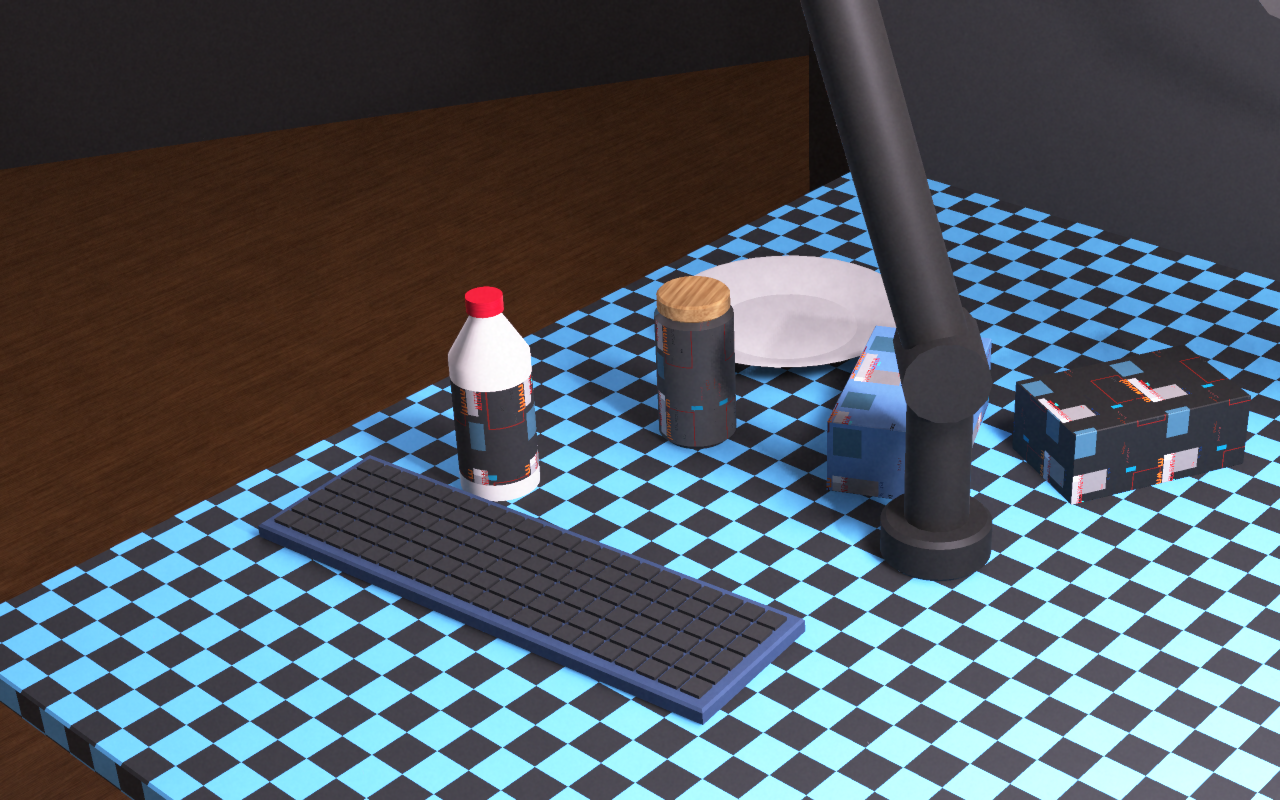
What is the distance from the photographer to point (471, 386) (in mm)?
1600

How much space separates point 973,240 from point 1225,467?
476 millimetres

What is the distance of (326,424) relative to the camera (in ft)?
11.803

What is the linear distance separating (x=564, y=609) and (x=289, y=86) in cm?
354.2

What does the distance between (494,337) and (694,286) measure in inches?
7.27

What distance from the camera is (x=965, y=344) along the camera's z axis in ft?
4.705

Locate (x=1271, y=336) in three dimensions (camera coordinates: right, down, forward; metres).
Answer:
(0.576, -0.058, 1.839)

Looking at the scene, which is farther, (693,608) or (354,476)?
(354,476)

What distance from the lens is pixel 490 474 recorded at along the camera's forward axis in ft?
5.373

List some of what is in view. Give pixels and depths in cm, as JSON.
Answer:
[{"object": "jar", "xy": [695, 362], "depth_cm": 166.1}, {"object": "bottle", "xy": [493, 402], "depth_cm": 160.5}]

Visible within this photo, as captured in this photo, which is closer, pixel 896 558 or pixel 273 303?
pixel 896 558

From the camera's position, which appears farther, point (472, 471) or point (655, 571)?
point (472, 471)

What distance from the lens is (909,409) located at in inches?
58.53

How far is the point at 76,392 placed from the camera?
3744mm

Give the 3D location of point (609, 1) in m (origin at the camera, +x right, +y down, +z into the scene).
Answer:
(-0.075, -0.977, 4.940)

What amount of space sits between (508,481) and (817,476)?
0.254 meters

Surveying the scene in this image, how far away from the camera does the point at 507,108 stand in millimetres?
4921

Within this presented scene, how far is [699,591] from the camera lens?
1496 mm
